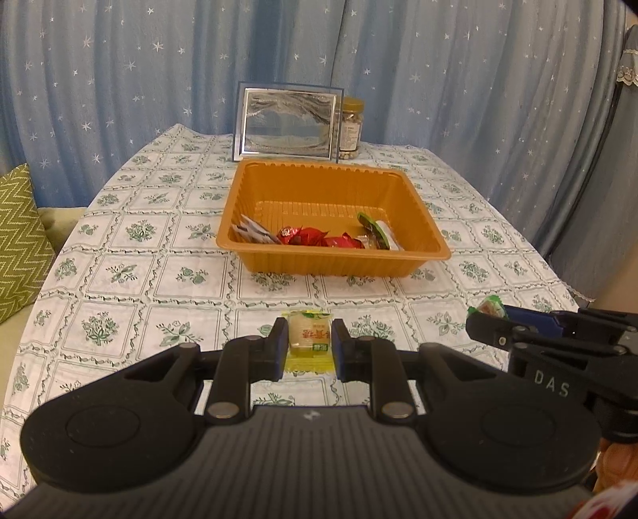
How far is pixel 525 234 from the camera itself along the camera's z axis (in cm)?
116.4

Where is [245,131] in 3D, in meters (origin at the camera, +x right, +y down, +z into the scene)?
(-0.130, -0.243, 0.553)

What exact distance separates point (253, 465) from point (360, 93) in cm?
90.6

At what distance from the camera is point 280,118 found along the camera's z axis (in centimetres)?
55.5

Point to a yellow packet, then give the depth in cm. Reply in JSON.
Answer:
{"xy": [310, 337], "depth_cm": 14.4}

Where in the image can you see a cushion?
[20, 240]

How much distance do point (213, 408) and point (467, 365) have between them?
73 millimetres

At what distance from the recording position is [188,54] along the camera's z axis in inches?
23.63

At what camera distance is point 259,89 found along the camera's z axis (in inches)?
20.82

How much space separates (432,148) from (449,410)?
996mm

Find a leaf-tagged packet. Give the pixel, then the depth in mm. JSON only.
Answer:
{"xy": [377, 234], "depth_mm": 405}

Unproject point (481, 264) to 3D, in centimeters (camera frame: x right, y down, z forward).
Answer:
(27.3, 1.8, 41.8)

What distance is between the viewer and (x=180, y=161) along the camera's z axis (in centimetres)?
57.2

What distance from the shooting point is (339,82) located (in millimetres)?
708

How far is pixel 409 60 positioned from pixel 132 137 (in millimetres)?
837

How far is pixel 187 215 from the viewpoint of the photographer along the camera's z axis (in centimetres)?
42.5

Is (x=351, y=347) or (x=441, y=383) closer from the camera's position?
(x=441, y=383)

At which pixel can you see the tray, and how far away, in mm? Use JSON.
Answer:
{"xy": [423, 236], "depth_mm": 376}

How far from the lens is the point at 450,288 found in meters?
0.371

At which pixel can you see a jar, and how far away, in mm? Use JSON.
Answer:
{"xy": [350, 130], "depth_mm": 626}

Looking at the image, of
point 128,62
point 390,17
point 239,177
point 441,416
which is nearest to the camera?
point 441,416

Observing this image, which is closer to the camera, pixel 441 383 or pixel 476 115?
pixel 441 383
